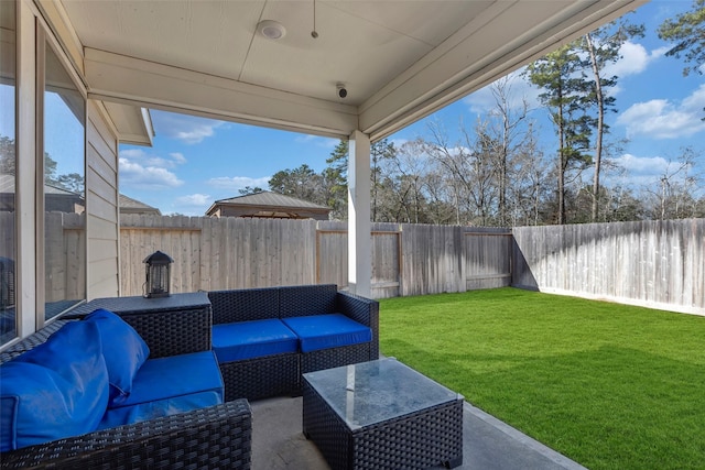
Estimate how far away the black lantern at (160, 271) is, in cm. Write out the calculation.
Edges: (158, 250), (159, 297)
True size ≈ 37.9 cm
Size in the image = √((159 − 158)² + (297 − 250)²) = 47 px
Focal length ≈ 320 px
Distance from the camera = focal length × true size / size in the image = 320 × 37.9 / 47 = 258.0 cm
